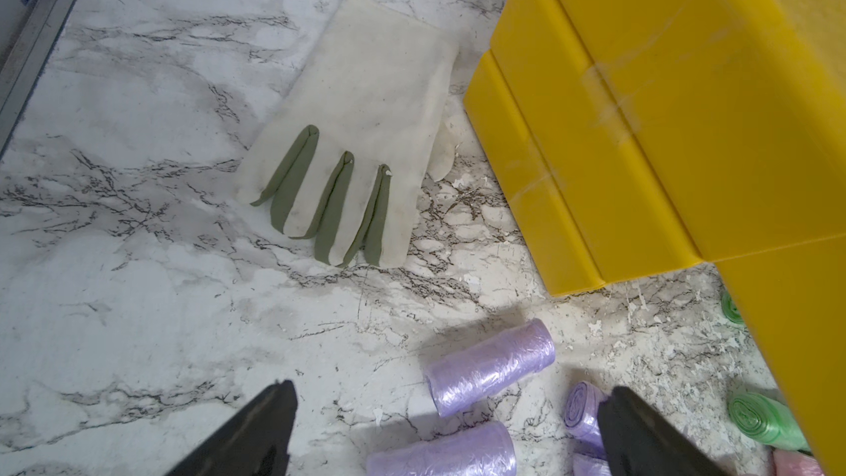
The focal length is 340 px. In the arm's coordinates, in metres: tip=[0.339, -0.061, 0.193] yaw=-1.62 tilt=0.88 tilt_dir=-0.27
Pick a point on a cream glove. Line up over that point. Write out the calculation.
Cream glove: at (360, 127)
Spot straight below the gripper: (384, 370)
Offset right in the picture ≈ -0.035 m
Offset up in the picture ≈ 0.191 m
Picture right, in the arm's axes = (cos(yaw), sin(yaw)) = (cos(-1.62), sin(-1.62)) = (-0.049, -0.999)
Picture up, in the arm's axes = (-sin(yaw), cos(yaw)) = (0.999, -0.049)
Move = offset right * picture right + offset up * picture up = -0.035 * (-0.049, -0.999) + 0.191 * (0.999, -0.049) = (0.193, 0.026) m
New position = tip + move = (0.339, -0.061) + (0.193, 0.026) = (0.532, -0.035) m
Distance to move = sqrt(0.193^2 + 0.026^2) = 0.195 m
Already lined up (within 0.02 m)? 0.195 >= 0.02, so no
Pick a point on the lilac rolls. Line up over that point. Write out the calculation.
Lilac rolls: at (490, 365)
Spot straight below the gripper: (384, 370)
Offset right in the picture ≈ 0.074 m
Offset up in the picture ≈ 0.004 m
Picture right, in the arm's axes = (cos(yaw), sin(yaw)) = (cos(-1.62), sin(-1.62)) = (-0.049, -0.999)
Picture up, in the arm's axes = (-sin(yaw), cos(yaw)) = (0.999, -0.049)
Move = offset right * picture right + offset up * picture up = 0.074 * (-0.049, -0.999) + 0.004 * (0.999, -0.049) = (0.000, -0.074) m
New position = tip + move = (0.339, -0.061) + (0.000, -0.074) = (0.339, -0.135) m
Distance to move = sqrt(0.000^2 + (-0.074)^2) = 0.074 m
Already lined up (within 0.02 m)? 0.074 >= 0.02, so no
